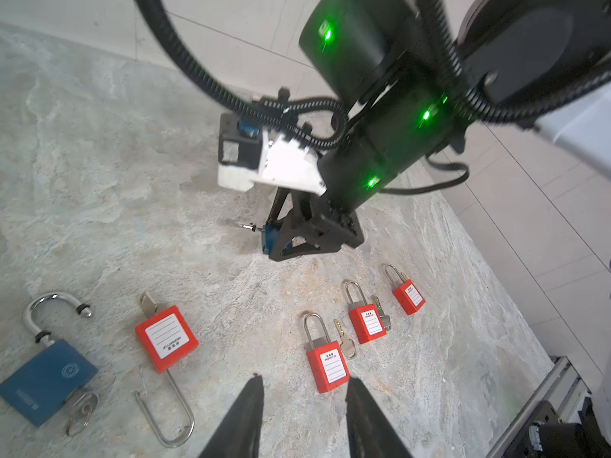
In a selfie-style mirrored version of this photo, is the ringed key at (80, 410) on the left side?
no
Turning the picture 90 degrees clockwise into portrait, which half would hold the ringed key at (80, 410), the top or bottom?
top
Is the pixel column number of the long-shackled red lock at (166, 337) lower than that of the image's centre column?
yes
